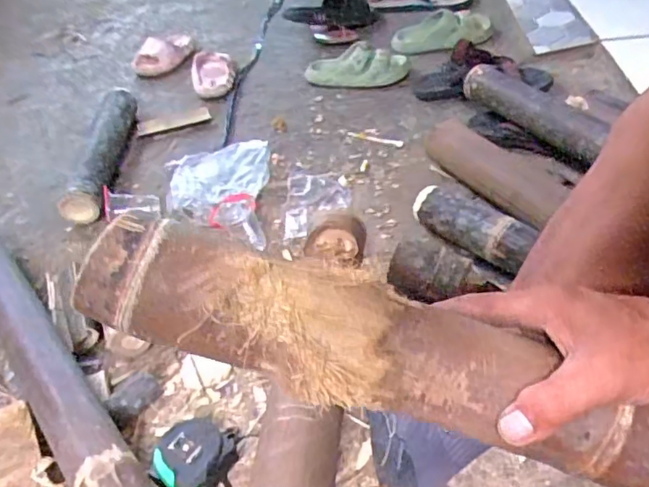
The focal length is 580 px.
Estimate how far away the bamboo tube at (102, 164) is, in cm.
106.0
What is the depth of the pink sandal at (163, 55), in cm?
136.4
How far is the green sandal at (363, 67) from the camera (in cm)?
124.0
